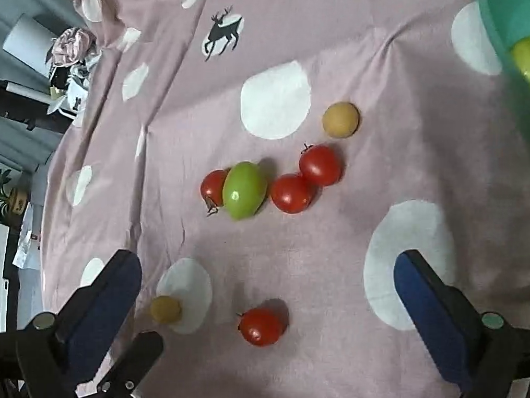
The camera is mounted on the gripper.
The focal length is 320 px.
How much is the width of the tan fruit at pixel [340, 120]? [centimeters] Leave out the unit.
3.0
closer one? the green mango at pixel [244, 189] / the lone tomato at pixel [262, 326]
lone tomato
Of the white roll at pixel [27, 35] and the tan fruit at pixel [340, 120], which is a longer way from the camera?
white roll
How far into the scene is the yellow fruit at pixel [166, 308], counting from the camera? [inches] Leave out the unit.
9.9
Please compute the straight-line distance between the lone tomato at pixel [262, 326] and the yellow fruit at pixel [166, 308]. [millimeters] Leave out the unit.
106
